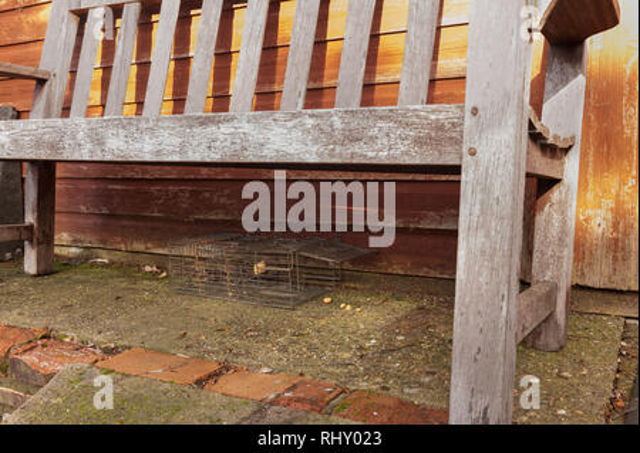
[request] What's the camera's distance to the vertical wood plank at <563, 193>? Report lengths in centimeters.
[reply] 158.3
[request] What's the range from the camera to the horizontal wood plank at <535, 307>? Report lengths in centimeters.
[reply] 139.9
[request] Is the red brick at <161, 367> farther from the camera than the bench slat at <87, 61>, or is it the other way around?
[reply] bench slat
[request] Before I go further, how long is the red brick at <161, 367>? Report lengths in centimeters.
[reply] 21.5
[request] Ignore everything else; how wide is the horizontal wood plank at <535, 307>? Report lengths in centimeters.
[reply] 6.3
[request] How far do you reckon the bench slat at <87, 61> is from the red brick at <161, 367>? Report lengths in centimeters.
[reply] 87.2
